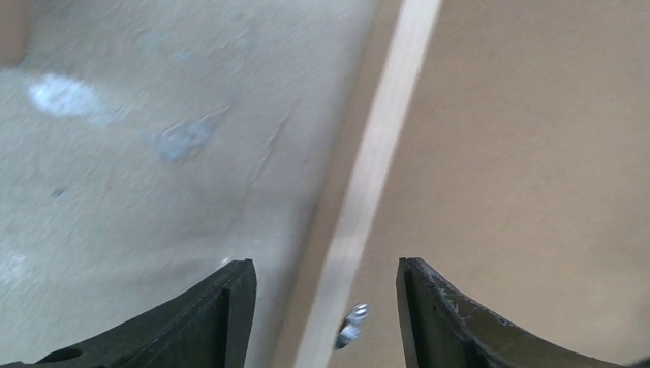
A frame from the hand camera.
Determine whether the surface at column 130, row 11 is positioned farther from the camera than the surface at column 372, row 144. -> No.
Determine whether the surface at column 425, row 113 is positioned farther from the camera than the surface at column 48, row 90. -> Yes.
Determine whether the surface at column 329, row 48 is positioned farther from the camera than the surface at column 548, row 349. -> Yes.
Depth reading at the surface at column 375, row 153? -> 6.9 inches.
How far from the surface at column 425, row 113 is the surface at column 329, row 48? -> 1.8 inches.
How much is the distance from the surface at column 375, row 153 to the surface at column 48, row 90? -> 4.4 inches.
